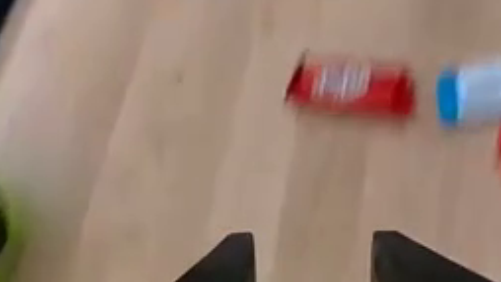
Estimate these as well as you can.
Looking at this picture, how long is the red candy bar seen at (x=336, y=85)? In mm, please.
78 mm
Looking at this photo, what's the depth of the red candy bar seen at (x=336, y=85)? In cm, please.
41 cm
